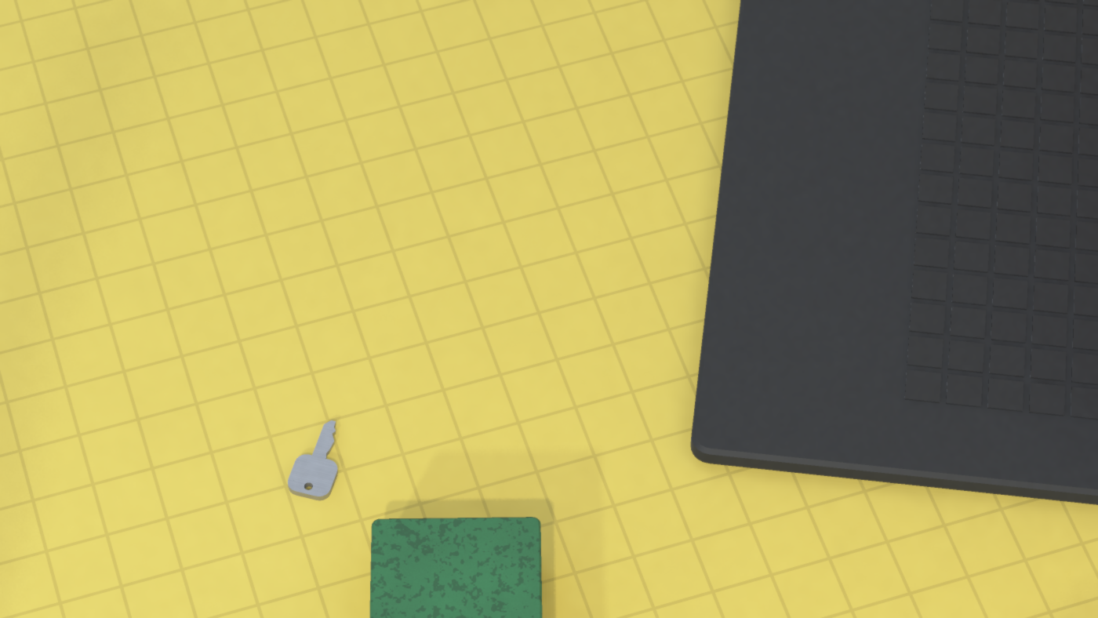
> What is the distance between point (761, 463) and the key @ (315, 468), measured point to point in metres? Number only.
0.20
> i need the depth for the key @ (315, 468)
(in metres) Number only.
1.38
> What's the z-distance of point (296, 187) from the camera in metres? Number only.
1.48
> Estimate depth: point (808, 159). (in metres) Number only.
1.47
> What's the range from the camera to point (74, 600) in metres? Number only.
1.35
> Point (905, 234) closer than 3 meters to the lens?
Yes.
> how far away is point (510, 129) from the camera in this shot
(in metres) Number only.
1.50
